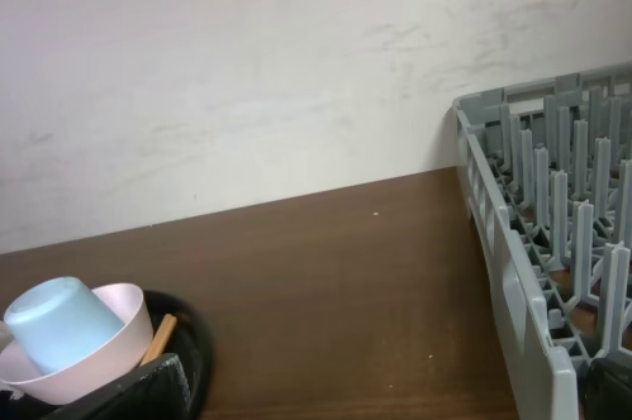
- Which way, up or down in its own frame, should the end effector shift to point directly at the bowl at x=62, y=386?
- You'd move down.
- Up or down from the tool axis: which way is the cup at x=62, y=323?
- It's down in the gripper's frame.
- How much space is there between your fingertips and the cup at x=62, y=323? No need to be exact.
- My estimate: 34 cm.
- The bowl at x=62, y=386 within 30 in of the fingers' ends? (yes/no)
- Yes.
